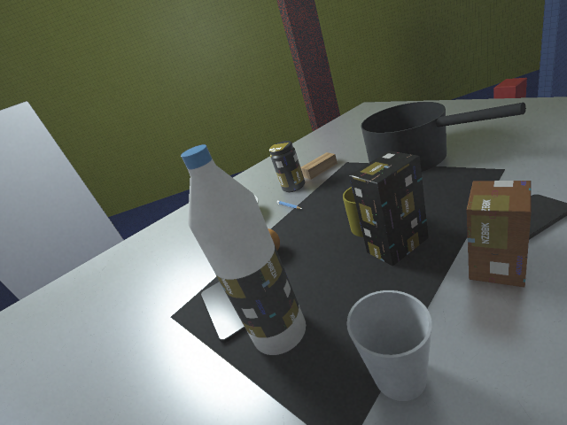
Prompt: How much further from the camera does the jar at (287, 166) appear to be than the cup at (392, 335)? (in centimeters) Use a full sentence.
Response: The depth of the jar at (287, 166) exceeds that of the cup at (392, 335) by 46 centimeters.

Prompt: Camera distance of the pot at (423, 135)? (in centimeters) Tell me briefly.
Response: The pot at (423, 135) sits 74 centimeters from the camera.

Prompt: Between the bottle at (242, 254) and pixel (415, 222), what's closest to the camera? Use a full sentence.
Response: Between pixel (415, 222) and the bottle at (242, 254), the nearer to the camera turns out to be the bottle at (242, 254).

